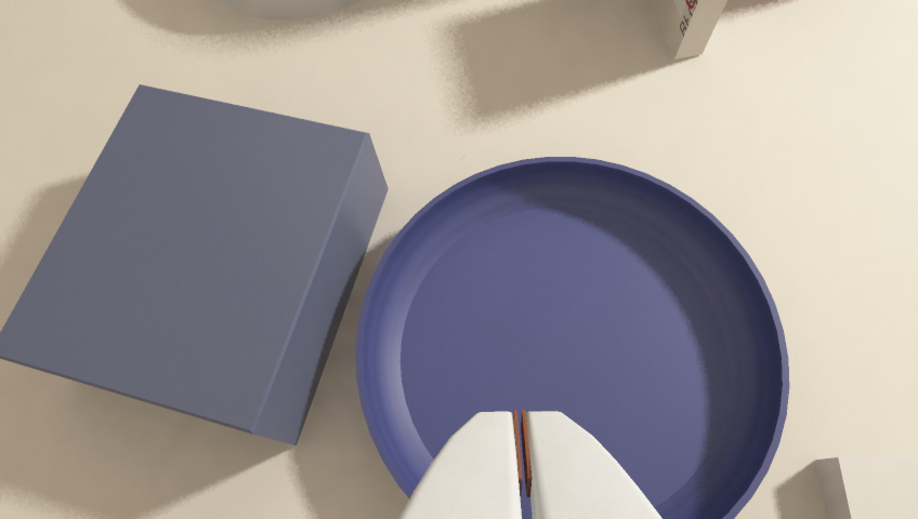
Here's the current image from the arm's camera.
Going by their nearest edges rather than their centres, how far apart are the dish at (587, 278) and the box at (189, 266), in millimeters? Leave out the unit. 11
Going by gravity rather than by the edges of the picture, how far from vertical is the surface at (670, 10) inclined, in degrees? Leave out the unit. 0
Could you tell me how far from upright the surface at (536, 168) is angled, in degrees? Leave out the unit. 8
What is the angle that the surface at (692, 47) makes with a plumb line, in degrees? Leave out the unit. 0
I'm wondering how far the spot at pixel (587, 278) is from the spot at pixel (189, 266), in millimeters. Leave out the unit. 129
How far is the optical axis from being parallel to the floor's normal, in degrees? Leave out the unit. 22
